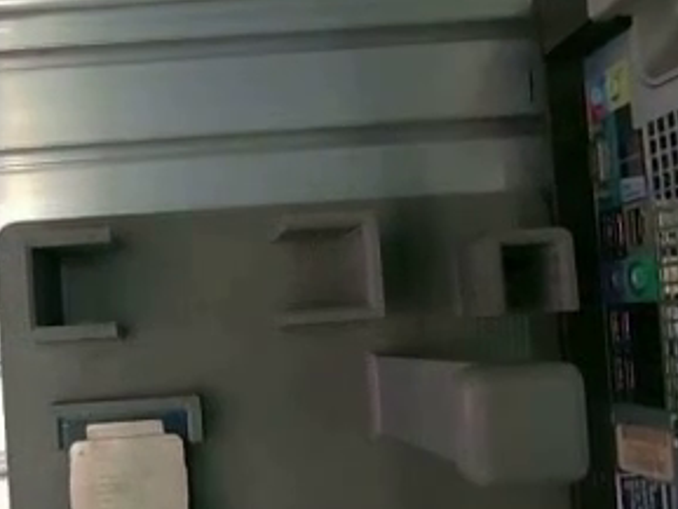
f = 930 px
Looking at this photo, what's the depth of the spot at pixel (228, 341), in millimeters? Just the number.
355
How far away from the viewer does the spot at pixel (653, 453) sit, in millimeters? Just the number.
341
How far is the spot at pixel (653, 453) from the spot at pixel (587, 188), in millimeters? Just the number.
101
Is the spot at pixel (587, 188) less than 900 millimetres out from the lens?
Yes
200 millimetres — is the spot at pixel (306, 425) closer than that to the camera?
No
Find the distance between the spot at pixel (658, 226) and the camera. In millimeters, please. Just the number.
333
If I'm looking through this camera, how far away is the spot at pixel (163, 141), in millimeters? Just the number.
363
